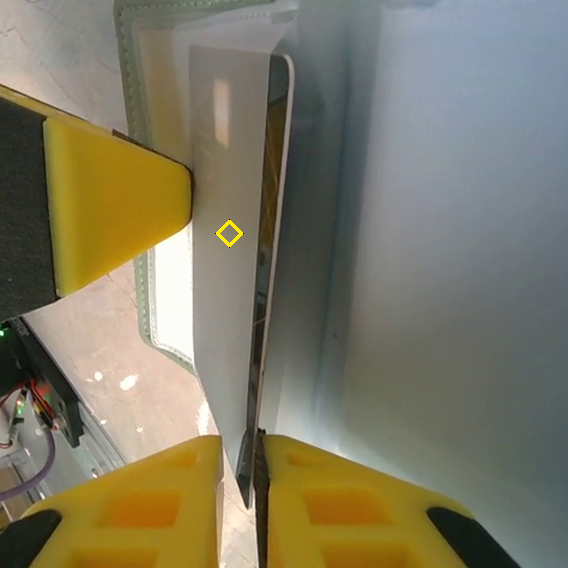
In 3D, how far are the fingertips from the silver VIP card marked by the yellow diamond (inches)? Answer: approximately 2 in
